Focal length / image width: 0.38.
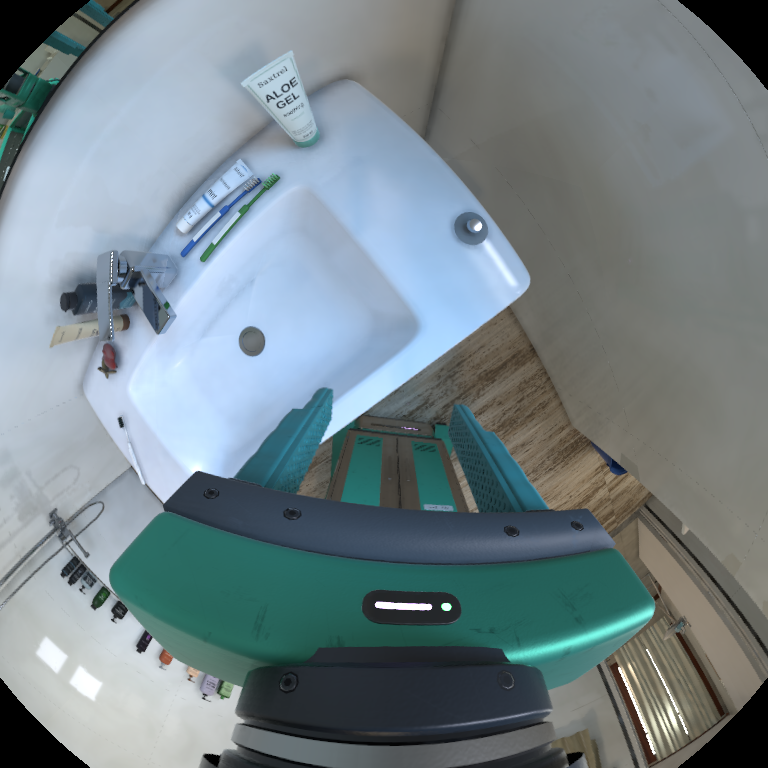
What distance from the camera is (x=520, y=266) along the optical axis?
1.265 feet

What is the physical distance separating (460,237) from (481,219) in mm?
45

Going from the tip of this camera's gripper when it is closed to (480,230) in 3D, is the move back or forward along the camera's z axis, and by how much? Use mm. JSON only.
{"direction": "forward", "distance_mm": 159}

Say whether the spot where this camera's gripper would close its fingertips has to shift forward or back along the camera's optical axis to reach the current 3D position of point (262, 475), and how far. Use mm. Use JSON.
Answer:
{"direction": "back", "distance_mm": 113}

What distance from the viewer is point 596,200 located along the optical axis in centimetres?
35.7

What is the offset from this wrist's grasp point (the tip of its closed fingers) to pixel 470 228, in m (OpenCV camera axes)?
(0.113, -0.234, 0.143)

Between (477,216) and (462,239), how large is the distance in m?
0.045

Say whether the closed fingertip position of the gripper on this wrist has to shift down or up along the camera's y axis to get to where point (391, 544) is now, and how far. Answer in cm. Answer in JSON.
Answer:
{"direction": "down", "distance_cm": 1.8}

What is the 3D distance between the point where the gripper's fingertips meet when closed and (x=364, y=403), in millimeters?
246

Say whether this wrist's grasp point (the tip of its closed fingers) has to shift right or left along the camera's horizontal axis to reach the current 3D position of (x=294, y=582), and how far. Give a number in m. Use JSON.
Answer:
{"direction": "left", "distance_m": 0.023}

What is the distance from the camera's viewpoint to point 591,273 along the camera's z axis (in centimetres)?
52.9

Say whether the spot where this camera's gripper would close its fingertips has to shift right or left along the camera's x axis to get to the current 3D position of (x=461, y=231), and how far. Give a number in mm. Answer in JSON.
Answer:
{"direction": "right", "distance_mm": 105}

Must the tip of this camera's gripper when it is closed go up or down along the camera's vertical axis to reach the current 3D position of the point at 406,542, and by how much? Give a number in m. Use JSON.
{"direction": "down", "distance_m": 0.018}

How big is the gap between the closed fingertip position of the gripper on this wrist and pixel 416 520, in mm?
138

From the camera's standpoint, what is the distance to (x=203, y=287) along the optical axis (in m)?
0.422

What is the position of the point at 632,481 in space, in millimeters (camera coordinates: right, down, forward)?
(1840, 722, 1516)

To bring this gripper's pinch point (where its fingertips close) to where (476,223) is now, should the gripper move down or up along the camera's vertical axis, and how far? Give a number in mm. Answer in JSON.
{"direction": "up", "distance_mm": 242}

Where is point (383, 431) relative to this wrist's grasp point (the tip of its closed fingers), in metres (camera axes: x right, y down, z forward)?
(-0.008, 0.175, 0.976)

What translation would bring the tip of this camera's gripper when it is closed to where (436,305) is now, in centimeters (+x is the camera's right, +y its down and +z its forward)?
(7.0, -13.4, 19.9)

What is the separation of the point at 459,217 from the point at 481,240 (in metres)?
0.046
